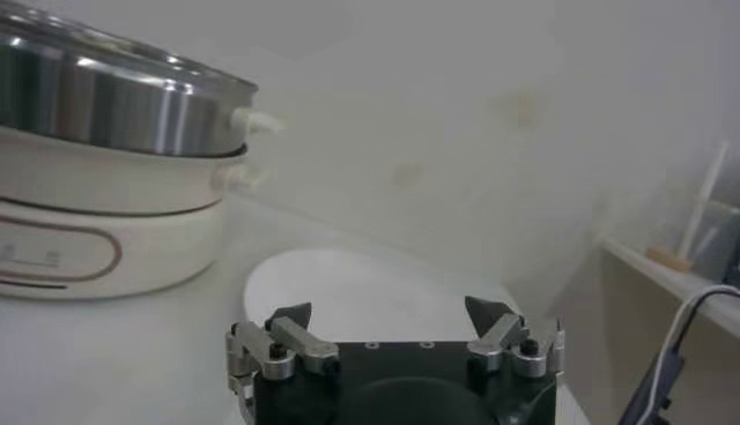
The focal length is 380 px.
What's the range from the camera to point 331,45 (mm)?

Approximately 664mm

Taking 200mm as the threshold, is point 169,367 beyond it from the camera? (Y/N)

Y

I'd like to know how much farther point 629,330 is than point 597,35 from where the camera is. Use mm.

Approximately 135mm

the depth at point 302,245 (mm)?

Approximately 613mm

